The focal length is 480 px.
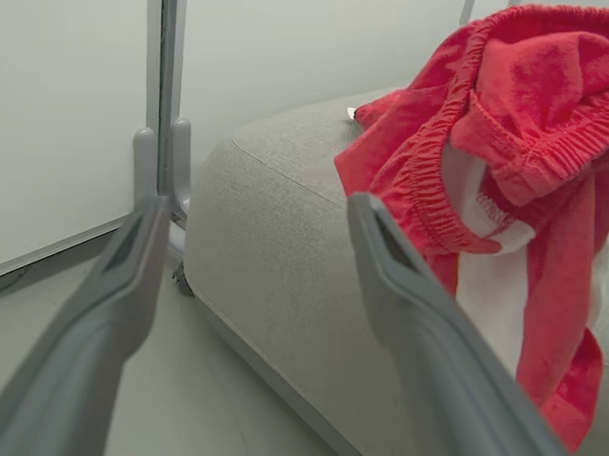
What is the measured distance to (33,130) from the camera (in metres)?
0.62

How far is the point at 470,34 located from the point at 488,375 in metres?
0.18

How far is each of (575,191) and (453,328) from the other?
0.16 metres

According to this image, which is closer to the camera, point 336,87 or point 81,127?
point 81,127

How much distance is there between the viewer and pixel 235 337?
640 millimetres

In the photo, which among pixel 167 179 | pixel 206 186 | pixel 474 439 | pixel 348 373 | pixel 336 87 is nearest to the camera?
pixel 474 439

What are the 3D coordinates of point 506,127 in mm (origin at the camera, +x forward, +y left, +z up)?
(171, -72, 36)

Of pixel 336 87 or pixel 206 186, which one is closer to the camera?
pixel 206 186

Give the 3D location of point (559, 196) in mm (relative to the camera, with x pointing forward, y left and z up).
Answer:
(197, -103, 13)

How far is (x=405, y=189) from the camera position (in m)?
0.21

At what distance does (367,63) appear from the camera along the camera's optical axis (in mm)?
1197

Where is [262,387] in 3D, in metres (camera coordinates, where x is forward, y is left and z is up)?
(0.692, 0.059, -0.223)

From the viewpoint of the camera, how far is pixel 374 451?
1.596ft

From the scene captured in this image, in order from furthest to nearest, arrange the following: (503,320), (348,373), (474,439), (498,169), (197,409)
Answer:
1. (197,409)
2. (348,373)
3. (503,320)
4. (498,169)
5. (474,439)

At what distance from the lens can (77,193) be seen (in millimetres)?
732

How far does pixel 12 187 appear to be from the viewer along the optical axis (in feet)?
2.10

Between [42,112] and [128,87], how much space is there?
140 mm

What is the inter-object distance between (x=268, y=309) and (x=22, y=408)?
48.5cm

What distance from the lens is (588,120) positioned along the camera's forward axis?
0.571ft

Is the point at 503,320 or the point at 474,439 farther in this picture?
the point at 503,320

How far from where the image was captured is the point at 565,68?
0.574 feet

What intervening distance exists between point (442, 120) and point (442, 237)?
48mm

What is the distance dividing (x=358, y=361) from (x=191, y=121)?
1.861 ft
